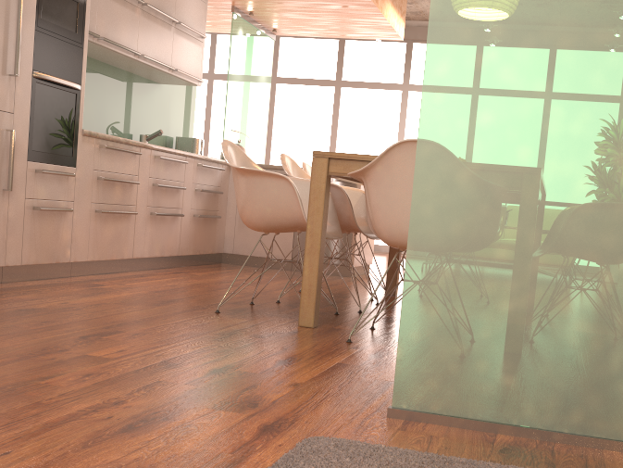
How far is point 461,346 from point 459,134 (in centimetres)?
56

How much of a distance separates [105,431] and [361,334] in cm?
197

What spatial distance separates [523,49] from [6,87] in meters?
3.12

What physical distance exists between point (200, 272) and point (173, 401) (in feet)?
13.1

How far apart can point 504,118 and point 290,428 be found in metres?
0.96

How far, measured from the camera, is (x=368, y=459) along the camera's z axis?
5.66 feet

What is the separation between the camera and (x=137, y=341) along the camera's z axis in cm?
305

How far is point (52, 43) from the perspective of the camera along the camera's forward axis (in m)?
4.72

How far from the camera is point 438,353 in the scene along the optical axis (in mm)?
2159

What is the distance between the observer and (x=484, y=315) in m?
2.12

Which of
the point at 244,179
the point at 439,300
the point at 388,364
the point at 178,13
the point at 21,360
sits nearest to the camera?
the point at 439,300

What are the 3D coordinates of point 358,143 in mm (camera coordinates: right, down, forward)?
(706, -1341, 12203)

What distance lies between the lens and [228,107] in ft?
29.5

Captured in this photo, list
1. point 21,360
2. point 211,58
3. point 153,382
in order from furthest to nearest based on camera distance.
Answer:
point 211,58
point 21,360
point 153,382

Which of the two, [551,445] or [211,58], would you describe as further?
[211,58]

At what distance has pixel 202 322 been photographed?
3.64 meters

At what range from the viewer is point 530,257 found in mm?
2089

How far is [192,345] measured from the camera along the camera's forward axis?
3065mm

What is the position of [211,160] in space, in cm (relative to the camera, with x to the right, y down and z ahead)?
(-82, -60, 687)

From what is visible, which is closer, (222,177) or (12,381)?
(12,381)

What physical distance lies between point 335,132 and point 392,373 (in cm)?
967

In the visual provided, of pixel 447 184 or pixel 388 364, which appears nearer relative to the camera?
pixel 447 184

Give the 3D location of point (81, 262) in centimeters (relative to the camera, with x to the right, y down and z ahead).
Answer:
(-143, 18, 520)
